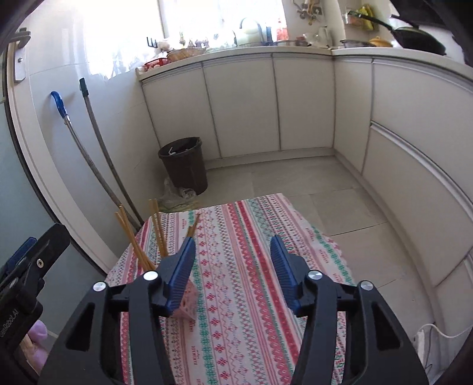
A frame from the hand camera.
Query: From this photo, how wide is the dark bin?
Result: 21.3 cm.
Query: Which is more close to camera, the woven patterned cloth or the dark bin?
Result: The woven patterned cloth.
